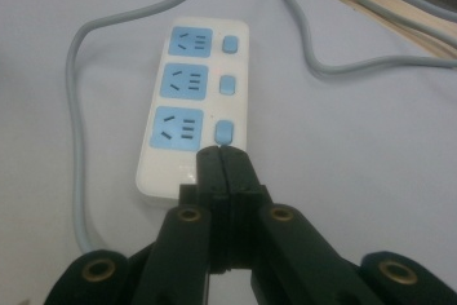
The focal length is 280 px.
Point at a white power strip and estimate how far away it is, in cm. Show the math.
Pixel: (192, 100)
Endpoints: (151, 100), (246, 119)
Size in pixels = √((246 - 151)² + (119 - 100)²) = 97 px
Physical size ≈ 7.1 cm
Depth = focal length · physical size / size in pixels = 280 · 7.1 / 97 = 20.5 cm
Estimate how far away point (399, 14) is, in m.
0.302
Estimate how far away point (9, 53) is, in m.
0.264
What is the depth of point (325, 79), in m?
0.253
